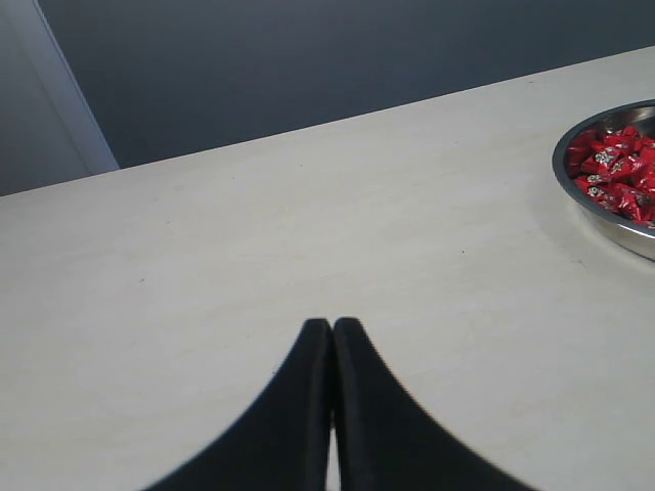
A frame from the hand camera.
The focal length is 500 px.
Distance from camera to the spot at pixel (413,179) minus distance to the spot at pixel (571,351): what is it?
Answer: It's 21.4 cm deeper.
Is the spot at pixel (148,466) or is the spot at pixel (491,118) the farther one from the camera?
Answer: The spot at pixel (491,118) lies farther out.
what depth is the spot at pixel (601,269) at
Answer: 37.8 cm, roughly.
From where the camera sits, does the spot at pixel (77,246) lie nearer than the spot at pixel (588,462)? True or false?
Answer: False
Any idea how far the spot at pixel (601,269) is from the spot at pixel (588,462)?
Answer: Approximately 16.0 cm.
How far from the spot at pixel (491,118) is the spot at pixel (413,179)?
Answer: About 15.9 cm apart.
